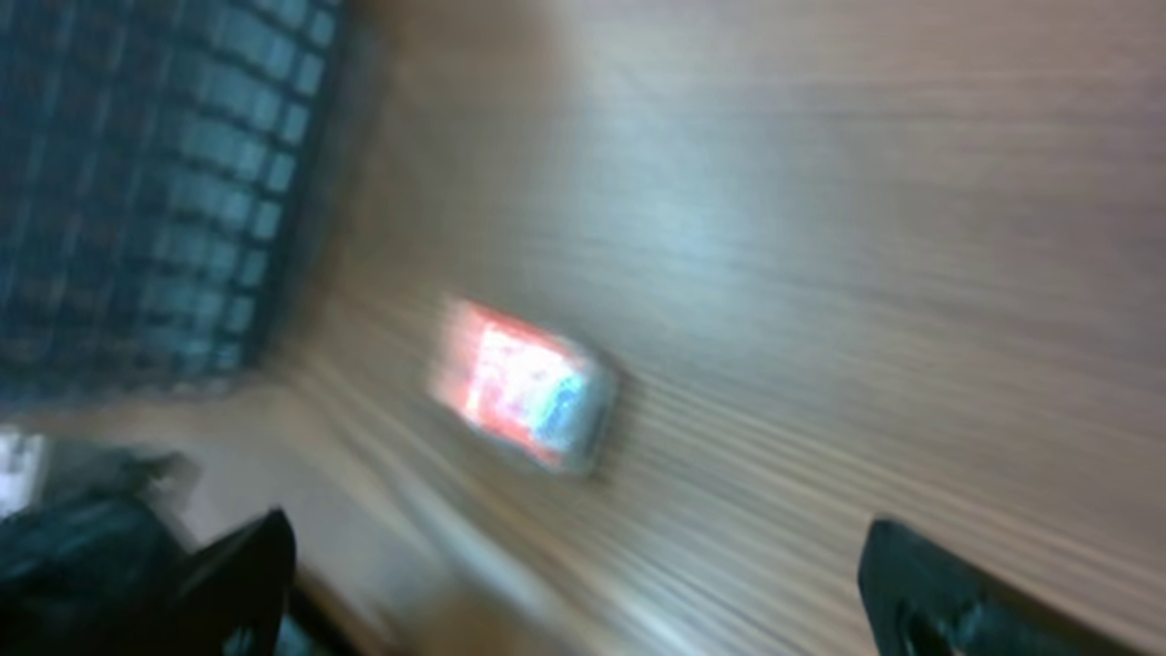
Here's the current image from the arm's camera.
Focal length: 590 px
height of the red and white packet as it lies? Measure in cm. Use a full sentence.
The red and white packet stands 3.1 cm high.
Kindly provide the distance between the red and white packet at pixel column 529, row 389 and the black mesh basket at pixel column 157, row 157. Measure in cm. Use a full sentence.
The real-world distance between the red and white packet at pixel column 529, row 389 and the black mesh basket at pixel column 157, row 157 is approximately 28.5 cm.
